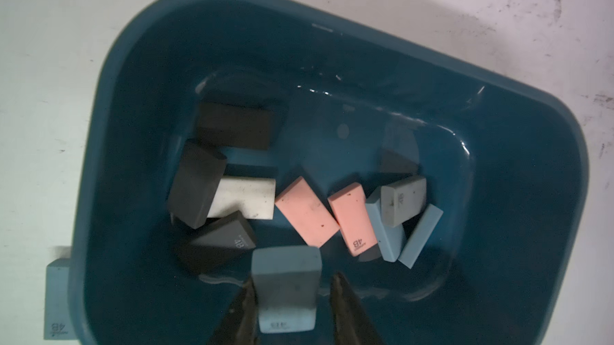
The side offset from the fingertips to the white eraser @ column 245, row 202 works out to 3.3 cm to the left.
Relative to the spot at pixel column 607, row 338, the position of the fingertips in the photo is higher.
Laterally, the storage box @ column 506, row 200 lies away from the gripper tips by 14.6 cm to the right.
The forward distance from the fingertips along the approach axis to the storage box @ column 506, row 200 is 6.8 cm.
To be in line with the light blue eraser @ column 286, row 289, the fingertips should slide 0.4 cm to the left.
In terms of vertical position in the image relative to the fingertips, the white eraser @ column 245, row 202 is further up.
